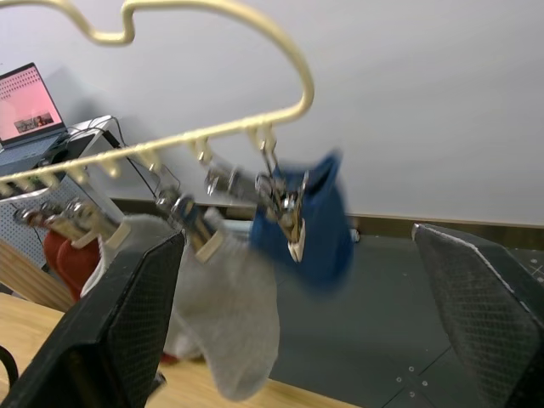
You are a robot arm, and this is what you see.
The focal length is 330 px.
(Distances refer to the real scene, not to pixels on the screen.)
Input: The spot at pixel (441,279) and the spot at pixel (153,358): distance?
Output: 7.5 cm.
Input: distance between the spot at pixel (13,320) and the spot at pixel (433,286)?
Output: 61.1 cm.
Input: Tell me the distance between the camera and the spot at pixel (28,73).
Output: 103.5 cm.
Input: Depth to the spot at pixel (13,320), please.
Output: 49.4 cm.
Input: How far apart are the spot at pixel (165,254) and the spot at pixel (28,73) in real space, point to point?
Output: 127.6 cm.
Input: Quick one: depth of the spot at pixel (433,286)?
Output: 9.3 cm.
